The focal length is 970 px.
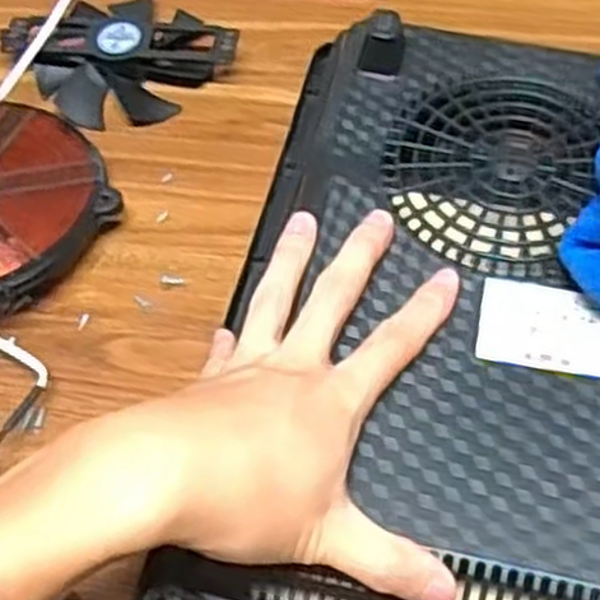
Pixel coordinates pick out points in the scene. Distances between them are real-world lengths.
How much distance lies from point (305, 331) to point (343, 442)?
5.6 cm

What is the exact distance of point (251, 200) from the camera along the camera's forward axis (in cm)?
53.6

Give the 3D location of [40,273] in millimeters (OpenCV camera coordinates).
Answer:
(-129, -13, 480)

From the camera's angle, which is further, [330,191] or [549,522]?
[330,191]

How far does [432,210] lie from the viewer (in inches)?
17.90

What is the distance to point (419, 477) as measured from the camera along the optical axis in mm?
384

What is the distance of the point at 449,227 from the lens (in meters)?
0.450

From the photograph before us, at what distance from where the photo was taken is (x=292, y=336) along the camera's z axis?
397 mm

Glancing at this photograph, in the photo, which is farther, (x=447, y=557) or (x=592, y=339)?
(x=592, y=339)

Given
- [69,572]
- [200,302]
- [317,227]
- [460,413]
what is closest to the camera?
[69,572]

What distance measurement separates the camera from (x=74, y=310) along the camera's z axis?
1.644 feet

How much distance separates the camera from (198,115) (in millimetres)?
572

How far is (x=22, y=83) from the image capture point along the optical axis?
22.53 inches

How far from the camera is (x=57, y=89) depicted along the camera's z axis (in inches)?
22.45

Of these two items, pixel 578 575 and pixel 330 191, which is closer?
pixel 578 575

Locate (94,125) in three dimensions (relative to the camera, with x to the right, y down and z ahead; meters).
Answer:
(-0.119, -0.102, 0.561)

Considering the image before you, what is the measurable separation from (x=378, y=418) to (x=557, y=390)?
7.5 cm

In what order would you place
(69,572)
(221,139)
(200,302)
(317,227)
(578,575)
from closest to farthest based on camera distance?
(69,572)
(578,575)
(317,227)
(200,302)
(221,139)

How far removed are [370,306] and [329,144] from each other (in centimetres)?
10.5

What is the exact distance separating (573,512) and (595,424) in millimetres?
40

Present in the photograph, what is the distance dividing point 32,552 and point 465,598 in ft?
0.538

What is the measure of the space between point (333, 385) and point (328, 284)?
0.053 m

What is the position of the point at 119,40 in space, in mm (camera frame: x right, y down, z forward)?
(-108, -155, 574)
